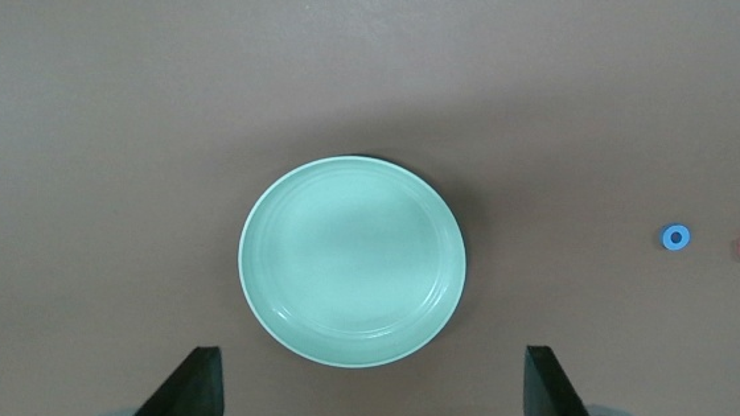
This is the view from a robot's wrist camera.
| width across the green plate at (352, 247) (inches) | 7.8 |
